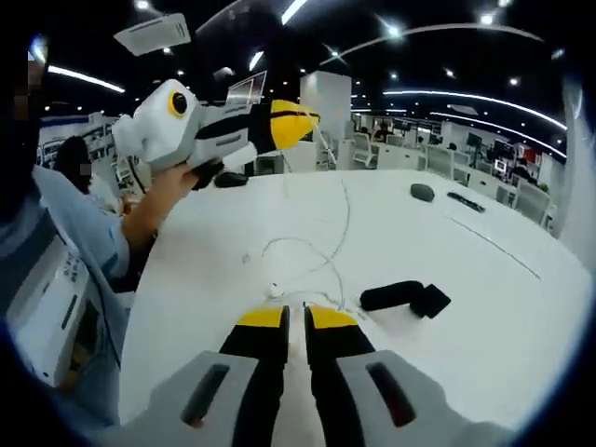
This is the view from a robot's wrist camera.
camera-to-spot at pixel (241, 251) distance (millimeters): 240
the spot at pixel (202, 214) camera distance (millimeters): 336
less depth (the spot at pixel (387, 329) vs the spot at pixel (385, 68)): spot at pixel (387, 329)
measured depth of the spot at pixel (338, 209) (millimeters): 376
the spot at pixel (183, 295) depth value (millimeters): 162
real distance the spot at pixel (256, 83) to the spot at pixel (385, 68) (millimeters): 4180
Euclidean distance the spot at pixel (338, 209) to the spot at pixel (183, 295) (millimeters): 303
